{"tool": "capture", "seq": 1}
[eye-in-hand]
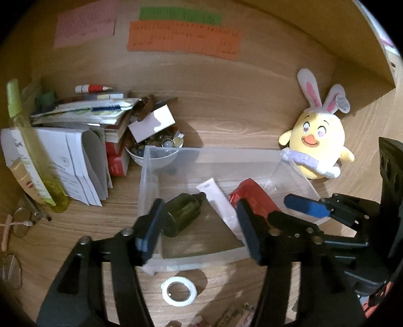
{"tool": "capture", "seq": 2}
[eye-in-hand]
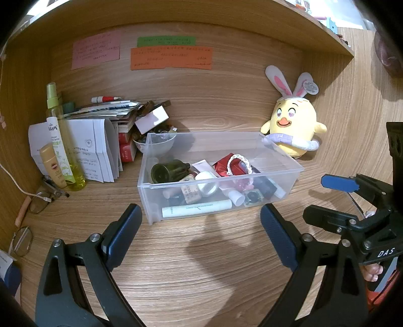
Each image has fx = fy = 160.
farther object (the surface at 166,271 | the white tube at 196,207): the white tube at 196,207
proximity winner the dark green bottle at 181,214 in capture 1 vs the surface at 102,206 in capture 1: the dark green bottle at 181,214 in capture 1
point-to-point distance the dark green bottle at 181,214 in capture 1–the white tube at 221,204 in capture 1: 0.080 m
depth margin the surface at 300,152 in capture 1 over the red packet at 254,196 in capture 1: 0.057 m
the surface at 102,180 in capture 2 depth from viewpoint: 0.268 m
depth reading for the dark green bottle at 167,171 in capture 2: 0.237 m
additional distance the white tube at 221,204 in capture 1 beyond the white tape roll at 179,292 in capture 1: 0.101 m
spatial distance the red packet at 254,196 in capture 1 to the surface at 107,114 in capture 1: 0.251 m
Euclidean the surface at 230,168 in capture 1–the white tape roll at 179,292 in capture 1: 0.215 m
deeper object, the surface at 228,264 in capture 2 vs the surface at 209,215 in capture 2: the surface at 209,215 in capture 2
